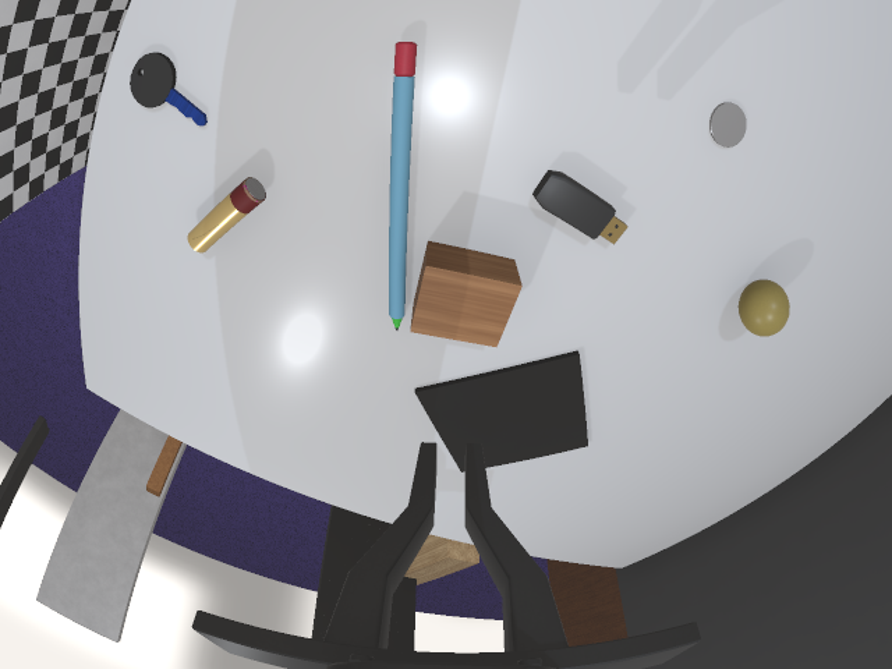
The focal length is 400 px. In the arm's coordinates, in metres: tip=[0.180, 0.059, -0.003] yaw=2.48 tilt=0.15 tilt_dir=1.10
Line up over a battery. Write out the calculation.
Battery: pixel (226, 213)
Spot straight below the gripper: (449, 322)
Gap right in the picture ≈ -0.107 m
Gap up in the picture ≈ 0.059 m
Picture right, in the arm's axes = (cos(yaw), sin(yaw)) = (cos(2.48), sin(2.48)) = (-0.789, 0.614)
Picture up, in the arm's axes = (-sin(yaw), cos(yaw)) = (-0.614, -0.789)
Move = gap right × picture right + gap up × picture up = -0.107 × (-0.789, 0.614) + 0.059 × (-0.614, -0.789) = (0.048, -0.112) m
New position = tip + move = (0.180, 0.059) + (0.048, -0.112) = (0.228, -0.053) m
Distance to move = √(0.048² + (-0.112)²) = 0.122 m
Already lined up (within 0.02 m)? 0.122 ≥ 0.02, so no
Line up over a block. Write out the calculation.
Block: pixel (464, 294)
Spot straight below the gripper: (449, 322)
Gap right in the picture ≈ 0.007 m
Gap up in the picture ≈ 0.017 m
Picture right, in the arm's axes = (cos(yaw), sin(yaw)) = (cos(2.48), sin(2.48)) = (-0.789, 0.614)
Picture up, in the arm's axes = (-sin(yaw), cos(yaw)) = (-0.614, -0.789)
Move = gap right × picture right + gap up × picture up = 0.007 × (-0.789, 0.614) + 0.017 × (-0.614, -0.789) = (-0.016, -0.009) m
New position = tip + move = (0.180, 0.059) + (-0.016, -0.009) = (0.164, 0.050) m
Distance to move = √((-0.016)² + (-0.009)²) = 0.018 m
Already lined up (within 0.02 m)? 0.018 < 0.02, so yes
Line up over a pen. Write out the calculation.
Pen: pixel (400, 174)
Spot straight below the gripper: (449, 322)
Gap right in the picture ≈ -0.022 m
Gap up in the picture ≈ 0.069 m
Picture right, in the arm's axes = (cos(yaw), sin(yaw)) = (cos(2.48), sin(2.48)) = (-0.789, 0.614)
Picture up, in the arm's axes = (-sin(yaw), cos(yaw)) = (-0.614, -0.789)
Move = gap right × picture right + gap up × picture up = -0.022 × (-0.789, 0.614) + 0.069 × (-0.614, -0.789) = (-0.025, -0.068) m
New position = tip + move = (0.180, 0.059) + (-0.025, -0.068) = (0.155, -0.009) m
Distance to move = √((-0.025)² + (-0.068)²) = 0.072 m
Already lined up (within 0.02 m)? 0.072 ≥ 0.02, so no
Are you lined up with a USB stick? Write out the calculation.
USB stick: pixel (579, 206)
Spot straight below the gripper: (449, 322)
Gap right in the picture ≈ 0.060 m
Gap up in the picture ≈ 0.057 m
Picture right, in the arm's axes = (cos(yaw), sin(yaw)) = (cos(2.48), sin(2.48)) = (-0.789, 0.614)
Picture up, in the arm's axes = (-sin(yaw), cos(yaw)) = (-0.614, -0.789)
Move = gap right × picture right + gap up × picture up = 0.060 × (-0.789, 0.614) + 0.057 × (-0.614, -0.789) = (-0.082, -0.008) m
New position = tip + move = (0.180, 0.059) + (-0.082, -0.008) = (0.098, 0.051) m
Distance to move = √((-0.082)² + (-0.008)²) = 0.082 m
Lined up (within 0.02 m)? 0.082 ≥ 0.02, so no
